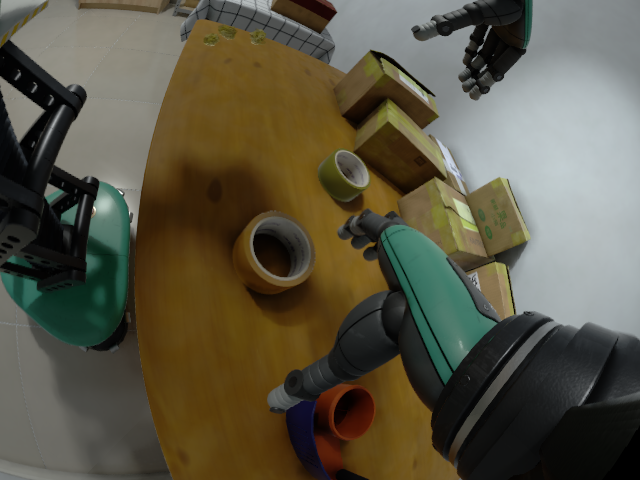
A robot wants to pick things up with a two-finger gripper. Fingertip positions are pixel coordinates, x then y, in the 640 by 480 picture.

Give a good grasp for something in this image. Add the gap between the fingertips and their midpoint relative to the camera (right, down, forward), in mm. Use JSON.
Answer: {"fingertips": [[244, 219], [259, 240]], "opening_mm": 35, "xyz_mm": [-89, -13, 320]}

